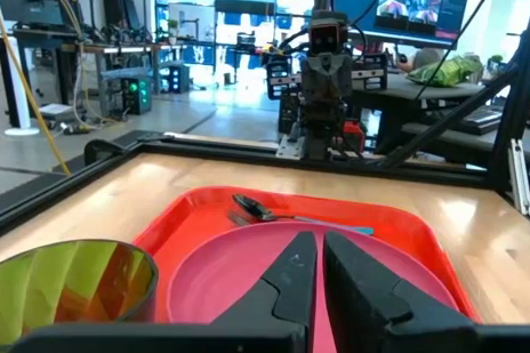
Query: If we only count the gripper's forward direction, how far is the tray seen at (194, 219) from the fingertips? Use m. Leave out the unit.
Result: 0.365
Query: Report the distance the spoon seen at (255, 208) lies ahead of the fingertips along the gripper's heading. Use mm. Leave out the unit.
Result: 395
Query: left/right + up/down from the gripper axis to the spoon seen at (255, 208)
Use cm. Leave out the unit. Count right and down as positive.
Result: -5.5, 15.5
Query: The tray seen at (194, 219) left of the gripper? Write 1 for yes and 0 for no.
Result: 1
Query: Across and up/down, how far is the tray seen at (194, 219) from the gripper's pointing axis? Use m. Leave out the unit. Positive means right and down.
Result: -0.135, 0.160
